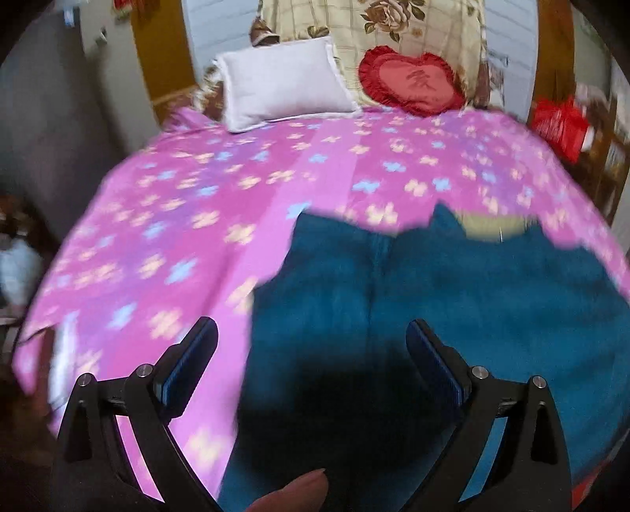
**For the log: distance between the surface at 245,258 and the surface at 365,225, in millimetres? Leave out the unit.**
165

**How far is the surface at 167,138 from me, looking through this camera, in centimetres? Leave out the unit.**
65.1

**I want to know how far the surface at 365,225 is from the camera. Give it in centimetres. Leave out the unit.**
32.4

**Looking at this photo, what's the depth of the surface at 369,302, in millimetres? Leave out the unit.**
190

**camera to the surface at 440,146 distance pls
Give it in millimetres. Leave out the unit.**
491

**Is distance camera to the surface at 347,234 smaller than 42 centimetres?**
yes

